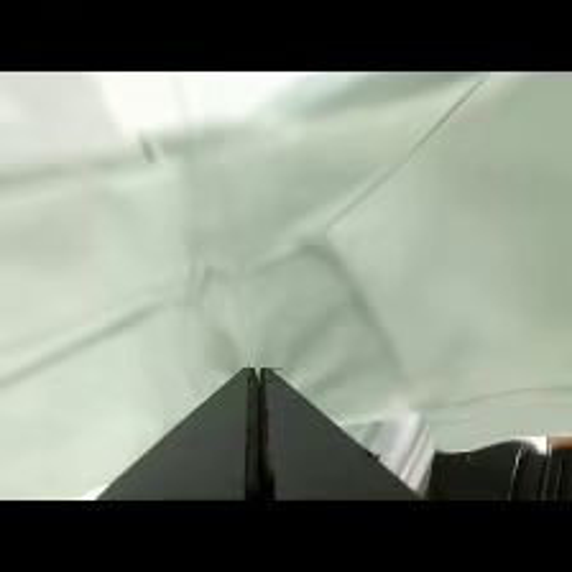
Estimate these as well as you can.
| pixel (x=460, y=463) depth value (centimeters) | 55 |
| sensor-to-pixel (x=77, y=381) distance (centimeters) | 28 |
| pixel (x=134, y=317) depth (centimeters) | 30 |
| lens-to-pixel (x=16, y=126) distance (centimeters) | 24 |
